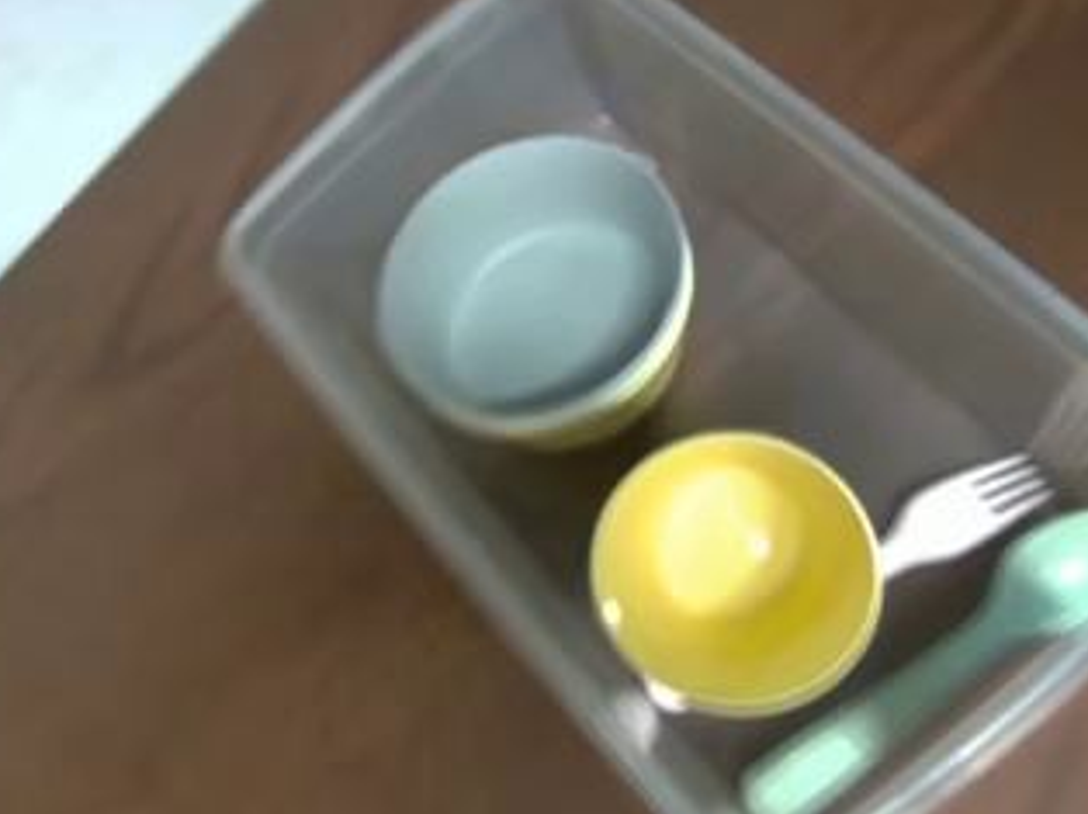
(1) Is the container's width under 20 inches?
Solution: Yes
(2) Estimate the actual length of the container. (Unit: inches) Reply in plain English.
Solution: 13.6 inches.
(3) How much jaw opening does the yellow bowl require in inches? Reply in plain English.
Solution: Roughly 3.6 inches.
